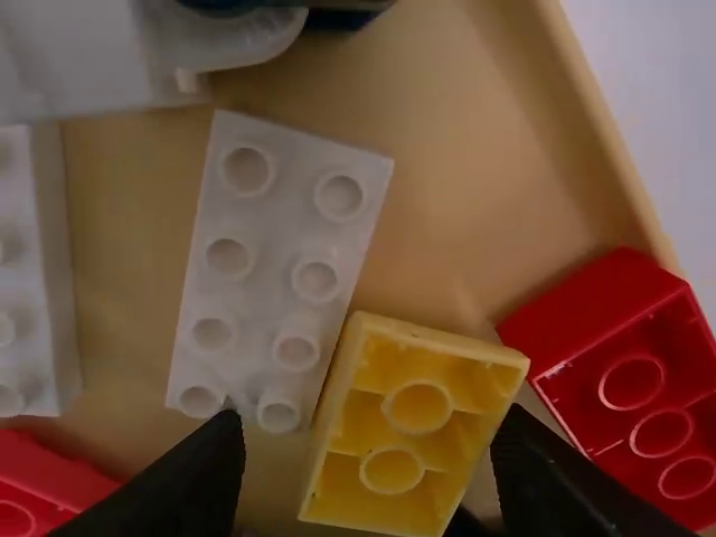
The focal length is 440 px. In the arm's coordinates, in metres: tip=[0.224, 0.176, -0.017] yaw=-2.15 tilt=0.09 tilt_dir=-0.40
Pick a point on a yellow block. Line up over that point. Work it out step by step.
Yellow block: at (394, 469)
Where the gripper would land: (369, 431)
Error right in the picture ~ 0.004 m
Error up in the picture ~ 0.001 m
Picture right, in the arm's axes = (cos(yaw), sin(yaw)) = (cos(-2.15), sin(-2.15)) = (-0.547, -0.837)
Picture up, in the arm's axes = (-sin(yaw), cos(yaw)) = (0.837, -0.547)
Move = error right * picture right + error up * picture up = 0.004 * (-0.547, -0.837) + 0.001 * (0.837, -0.547) = (-0.001, -0.004) m
Target = tip + move = (0.224, 0.176) + (-0.001, -0.004) = (0.223, 0.172) m
Length of the move = sqrt((-0.001)**2 + (-0.004)**2) = 0.004 m
Already lined up (within 0.02 m)? 0.004 < 0.02, so yes
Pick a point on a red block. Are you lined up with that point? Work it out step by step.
Red block: at (672, 392)
Where the gripper would land: (369, 431)
Error right in the picture ~ 0.060 m
Error up in the picture ~ 0.013 m
Picture right, in the arm's axes = (cos(yaw), sin(yaw)) = (cos(-2.15), sin(-2.15)) = (-0.547, -0.837)
Picture up, in the arm's axes = (-sin(yaw), cos(yaw)) = (0.837, -0.547)
Move = error right * picture right + error up * picture up = 0.060 * (-0.547, -0.837) + 0.013 * (0.837, -0.547) = (-0.022, -0.057) m
Target = tip + move = (0.224, 0.176) + (-0.022, -0.057) = (0.202, 0.119) m
Length of the move = sqrt((-0.022)**2 + (-0.057)**2) = 0.061 m
Lined up (within 0.02 m)? 0.061 >= 0.02, so no
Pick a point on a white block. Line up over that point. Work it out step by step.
White block: at (269, 263)
Where the gripper would land: (369, 431)
Error right in the picture ~ -0.019 m
Error up in the picture ~ 0.039 m
Picture right, in the arm's axes = (cos(yaw), sin(yaw)) = (cos(-2.15), sin(-2.15)) = (-0.547, -0.837)
Picture up, in the arm's axes = (-sin(yaw), cos(yaw)) = (0.837, -0.547)
Move = error right * picture right + error up * picture up = -0.019 * (-0.547, -0.837) + 0.039 * (0.837, -0.547) = (0.043, -0.005) m
Target = tip + move = (0.224, 0.176) + (0.043, -0.005) = (0.267, 0.171) m
Length of the move = sqrt(0.043**2 + (-0.005)**2) = 0.043 m
Already lined up (within 0.02 m)? 0.043 >= 0.02, so no
